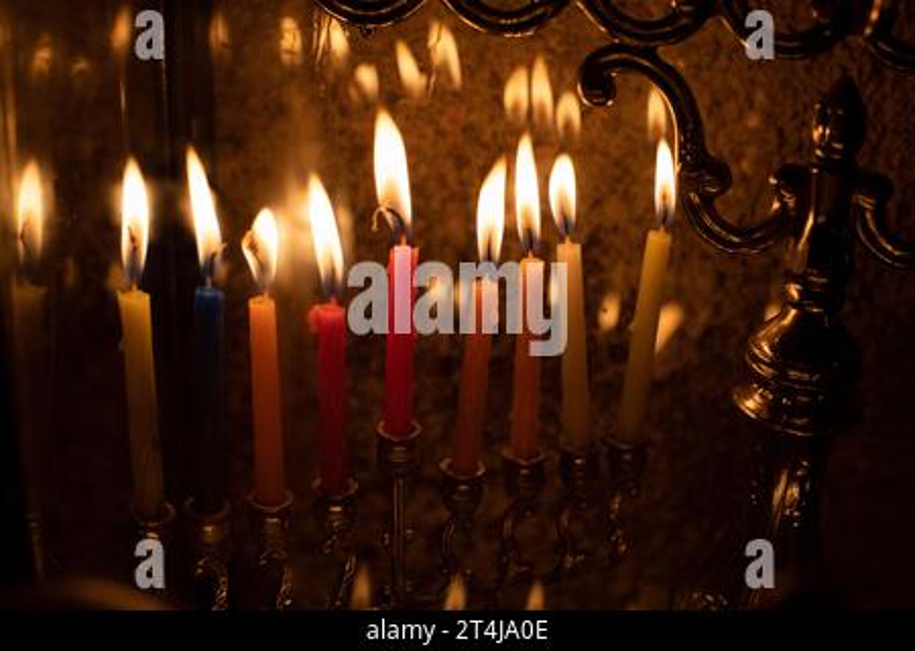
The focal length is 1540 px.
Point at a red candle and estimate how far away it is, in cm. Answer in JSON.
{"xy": [399, 273], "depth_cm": 43.1}
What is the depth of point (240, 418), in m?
0.55
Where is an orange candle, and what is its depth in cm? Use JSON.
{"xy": [527, 293], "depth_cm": 44.6}
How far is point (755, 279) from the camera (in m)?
0.54
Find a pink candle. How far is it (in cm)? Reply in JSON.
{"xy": [328, 346], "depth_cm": 44.1}
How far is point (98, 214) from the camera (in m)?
0.50
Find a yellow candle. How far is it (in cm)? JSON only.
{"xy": [139, 350], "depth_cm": 43.4}
